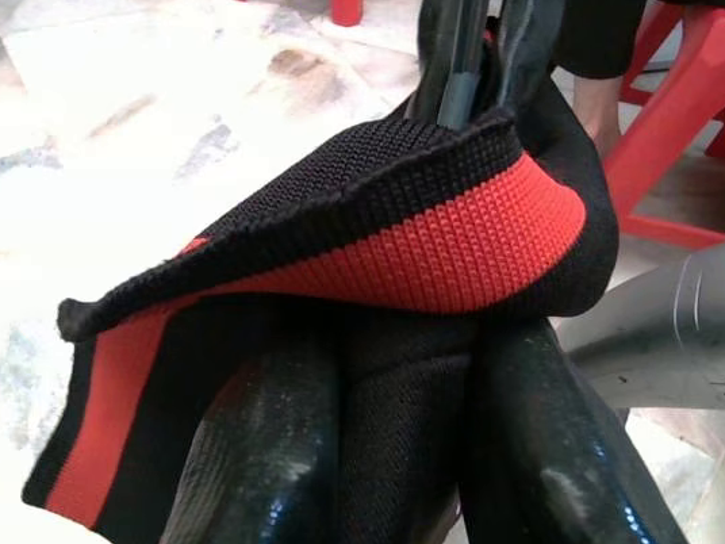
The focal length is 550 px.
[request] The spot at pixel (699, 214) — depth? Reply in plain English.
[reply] Measured from the camera, the spot at pixel (699, 214) is 100.3 centimetres away.
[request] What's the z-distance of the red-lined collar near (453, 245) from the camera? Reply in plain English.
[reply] The distance from the camera to the red-lined collar near (453, 245) is 6.1 centimetres.
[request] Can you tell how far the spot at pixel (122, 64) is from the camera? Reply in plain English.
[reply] The depth at the spot at pixel (122, 64) is 108.3 centimetres.
